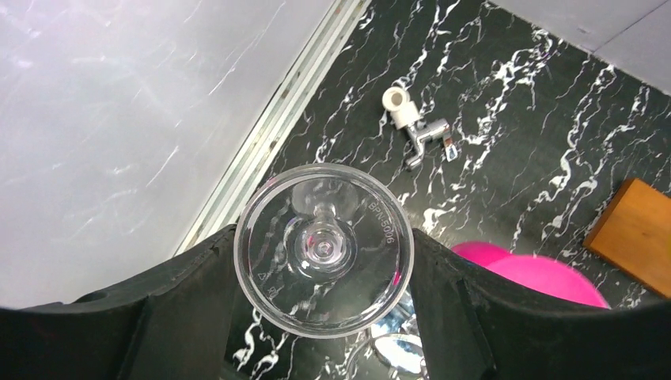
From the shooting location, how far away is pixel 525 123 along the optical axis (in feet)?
1.72

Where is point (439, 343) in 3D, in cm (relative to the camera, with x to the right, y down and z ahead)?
(3.4, 4.6, 10.4)

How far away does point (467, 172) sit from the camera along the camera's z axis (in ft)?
1.72

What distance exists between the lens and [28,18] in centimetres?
20.0

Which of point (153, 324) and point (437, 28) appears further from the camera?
point (437, 28)

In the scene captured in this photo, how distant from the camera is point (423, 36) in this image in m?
0.54

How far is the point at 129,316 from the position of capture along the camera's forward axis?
64 mm

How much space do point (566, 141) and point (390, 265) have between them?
0.52 metres

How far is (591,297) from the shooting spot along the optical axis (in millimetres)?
177

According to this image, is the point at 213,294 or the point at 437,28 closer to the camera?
the point at 213,294

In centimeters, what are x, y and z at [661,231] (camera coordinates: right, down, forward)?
(47.3, 5.4, 48.1)

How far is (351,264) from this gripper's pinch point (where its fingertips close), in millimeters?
19

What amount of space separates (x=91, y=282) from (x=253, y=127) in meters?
0.33

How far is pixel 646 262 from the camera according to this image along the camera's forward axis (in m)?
0.48

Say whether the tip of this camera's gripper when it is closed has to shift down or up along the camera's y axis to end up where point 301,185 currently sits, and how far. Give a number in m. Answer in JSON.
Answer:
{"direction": "up", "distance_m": 0.021}

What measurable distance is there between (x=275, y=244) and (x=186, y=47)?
28.1cm

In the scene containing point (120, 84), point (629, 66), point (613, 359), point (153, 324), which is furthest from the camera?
point (629, 66)

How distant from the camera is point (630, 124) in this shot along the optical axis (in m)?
0.51

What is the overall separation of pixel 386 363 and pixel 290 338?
151 mm

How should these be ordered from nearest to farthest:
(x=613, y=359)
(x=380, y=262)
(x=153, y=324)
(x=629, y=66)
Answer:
(x=613, y=359)
(x=153, y=324)
(x=380, y=262)
(x=629, y=66)

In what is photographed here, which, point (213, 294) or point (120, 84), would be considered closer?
point (213, 294)

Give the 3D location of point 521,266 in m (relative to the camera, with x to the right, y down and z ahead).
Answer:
(0.106, 0.040, 0.187)

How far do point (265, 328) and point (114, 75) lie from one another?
0.40m

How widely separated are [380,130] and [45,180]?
416mm

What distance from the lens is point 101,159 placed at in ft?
1.03

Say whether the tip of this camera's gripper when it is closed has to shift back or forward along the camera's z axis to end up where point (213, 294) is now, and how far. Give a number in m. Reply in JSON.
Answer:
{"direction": "back", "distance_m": 0.040}

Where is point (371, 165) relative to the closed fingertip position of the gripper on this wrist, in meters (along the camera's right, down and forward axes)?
(0.068, -0.060, 0.385)
